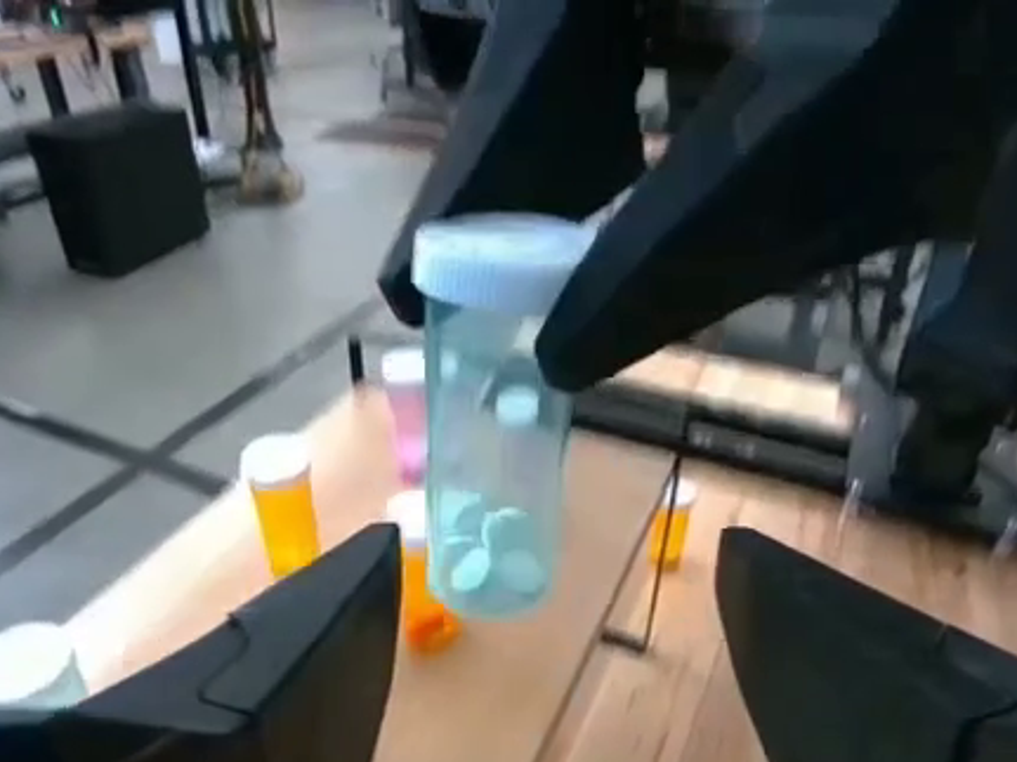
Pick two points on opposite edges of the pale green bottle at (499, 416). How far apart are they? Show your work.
True size: about 2.2 cm
Endpoints: (428, 408), (569, 424)
Size in the image = sqrt((569 - 428)^2 + (424 - 408)^2) = 142 px
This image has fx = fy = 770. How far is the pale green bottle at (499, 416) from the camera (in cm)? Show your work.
Distance = focal length * true size / size in the image = 770 * 2.2 / 142 = 11.9 cm
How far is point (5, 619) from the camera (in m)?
1.61
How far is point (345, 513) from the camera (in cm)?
36.9
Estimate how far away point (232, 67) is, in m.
4.39
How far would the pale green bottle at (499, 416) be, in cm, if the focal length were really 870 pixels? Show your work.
Distance = focal length * true size / size in the image = 870 * 2.2 / 142 = 13.5 cm
